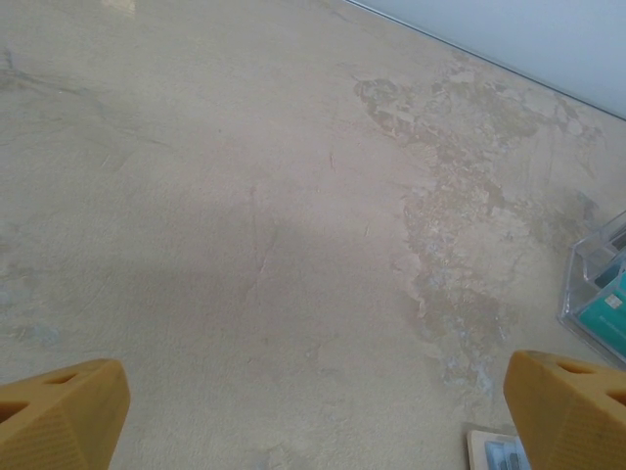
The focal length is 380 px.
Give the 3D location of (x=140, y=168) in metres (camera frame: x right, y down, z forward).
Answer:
(-0.106, -0.040, 0.238)

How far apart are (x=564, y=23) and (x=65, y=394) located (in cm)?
69.3

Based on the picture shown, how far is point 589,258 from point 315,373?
0.905ft

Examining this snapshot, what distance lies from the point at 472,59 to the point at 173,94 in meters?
0.389

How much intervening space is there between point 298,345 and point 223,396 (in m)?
0.050

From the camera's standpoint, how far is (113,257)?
207 millimetres

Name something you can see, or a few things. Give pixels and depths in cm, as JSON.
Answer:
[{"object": "card holder", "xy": [491, 452], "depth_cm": 22.4}]

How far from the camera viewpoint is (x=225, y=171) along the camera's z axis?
0.854 ft

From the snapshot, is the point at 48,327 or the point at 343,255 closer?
the point at 48,327

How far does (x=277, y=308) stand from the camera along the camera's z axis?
8.93 inches

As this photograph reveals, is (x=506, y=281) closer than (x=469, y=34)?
Yes

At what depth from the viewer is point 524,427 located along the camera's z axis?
0.086 metres

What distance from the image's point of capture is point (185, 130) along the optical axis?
26.5cm

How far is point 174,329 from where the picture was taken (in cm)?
20.1

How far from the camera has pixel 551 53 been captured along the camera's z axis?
1.865ft

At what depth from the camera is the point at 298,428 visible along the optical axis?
19.9cm

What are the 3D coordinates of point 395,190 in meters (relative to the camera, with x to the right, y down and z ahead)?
(0.071, -0.034, 0.313)

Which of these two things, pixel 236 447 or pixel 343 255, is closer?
pixel 236 447
